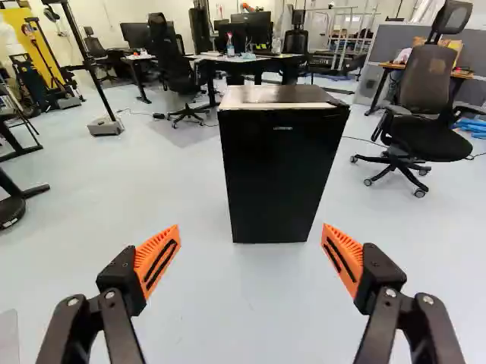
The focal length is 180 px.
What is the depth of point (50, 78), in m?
3.657
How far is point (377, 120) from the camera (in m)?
2.717
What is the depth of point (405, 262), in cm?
102.3
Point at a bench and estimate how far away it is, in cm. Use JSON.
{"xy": [284, 56], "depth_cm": 229.4}
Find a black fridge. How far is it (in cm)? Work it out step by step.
Position in the image: (284, 170)
Opposite edges: (223, 162), (333, 159)
Size in pixels = √((333 − 223)² + (162 − 159)²) = 110 px
Real size ≈ 45.7 cm
Distance = focal length × real size ÷ size in pixels = 180 × 45.7 ÷ 110 = 74.8 cm
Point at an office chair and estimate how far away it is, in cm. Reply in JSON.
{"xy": [425, 136], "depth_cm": 127.6}
